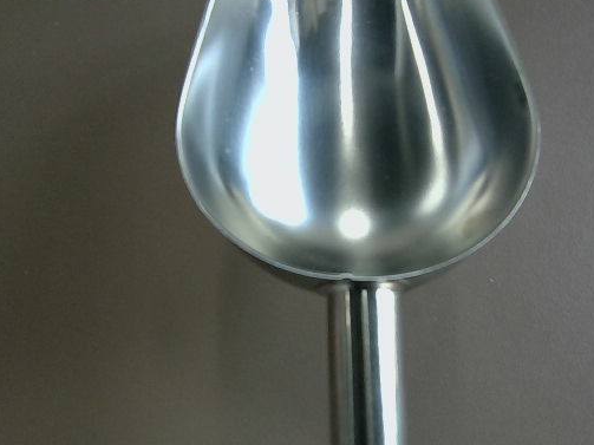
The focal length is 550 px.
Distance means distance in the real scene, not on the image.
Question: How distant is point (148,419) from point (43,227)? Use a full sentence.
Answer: The real-world distance between point (43,227) and point (148,419) is approximately 3.4in.

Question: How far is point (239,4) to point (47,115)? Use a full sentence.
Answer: Measured in 3D, the distance from point (239,4) to point (47,115) is 4.9in.

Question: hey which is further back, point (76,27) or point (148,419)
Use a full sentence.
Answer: Ranking point (76,27) and point (148,419) by depth, the farther comes out as point (76,27).

